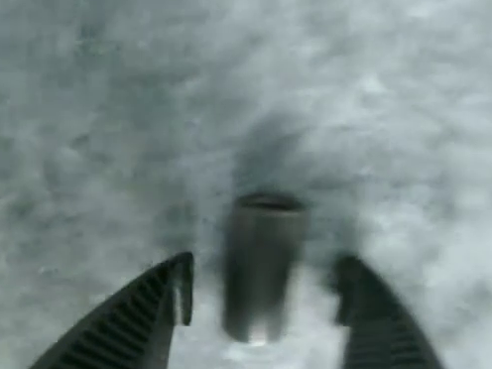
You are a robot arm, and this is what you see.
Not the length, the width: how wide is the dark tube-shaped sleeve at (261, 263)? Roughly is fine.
Roughly 2 centimeters.
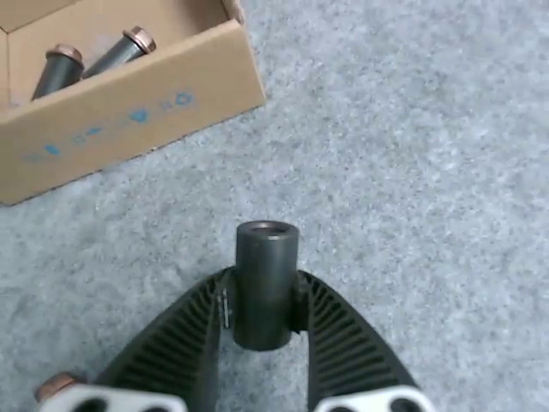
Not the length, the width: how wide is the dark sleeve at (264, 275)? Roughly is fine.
Roughly 2 centimeters.
